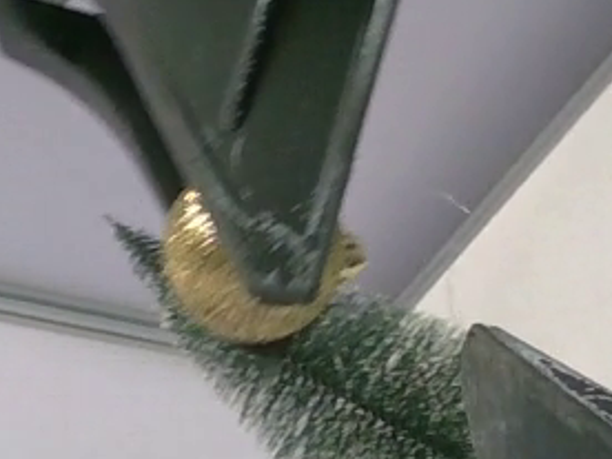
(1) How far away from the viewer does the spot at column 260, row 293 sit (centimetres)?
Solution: 15.9 centimetres from the camera.
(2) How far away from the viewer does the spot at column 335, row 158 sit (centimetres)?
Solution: 16.7 centimetres from the camera.
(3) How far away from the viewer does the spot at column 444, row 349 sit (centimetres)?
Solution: 35.8 centimetres from the camera.
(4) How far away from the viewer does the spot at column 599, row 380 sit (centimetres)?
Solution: 64.6 centimetres from the camera.
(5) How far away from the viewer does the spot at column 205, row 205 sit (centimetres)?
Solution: 16.4 centimetres from the camera.
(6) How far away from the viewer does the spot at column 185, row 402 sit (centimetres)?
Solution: 99.2 centimetres from the camera.
